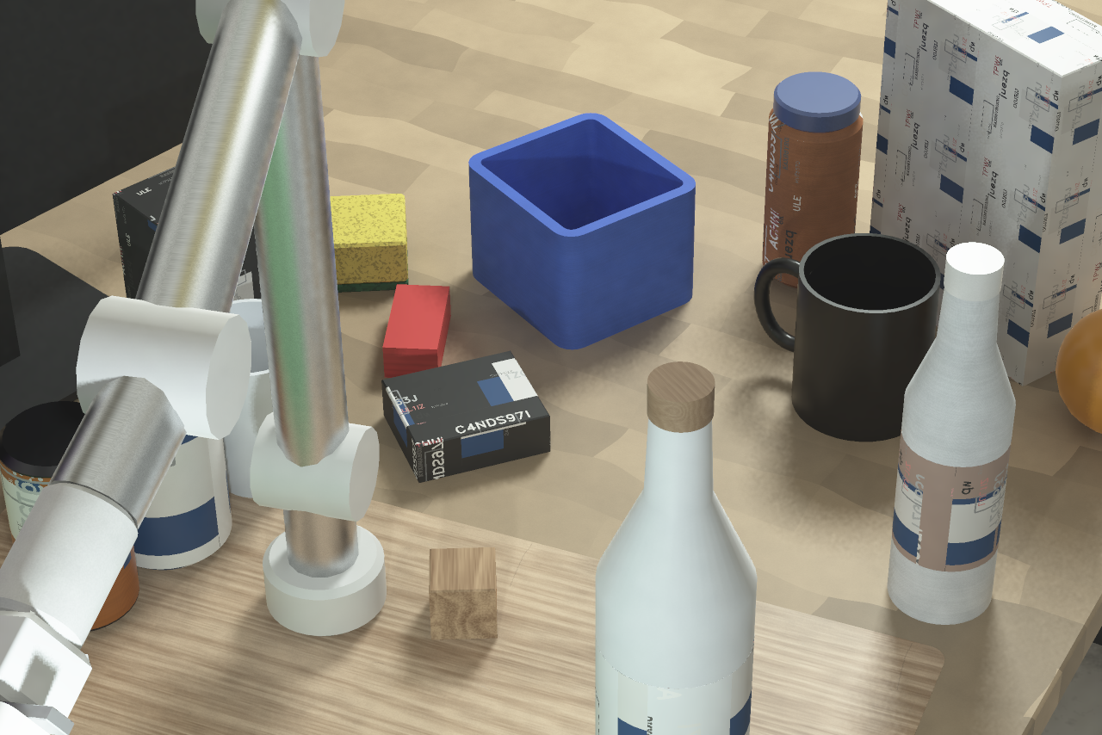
The width of the cube at (462, 593) is 0.04 m.
The breadth of the block at (417, 329) is about 0.04 m.
Width-wise, the bottle at (954, 452) comes in at 0.06 m.
Relative to the camera, the block at (417, 329) sits at a depth of 1.63 m.
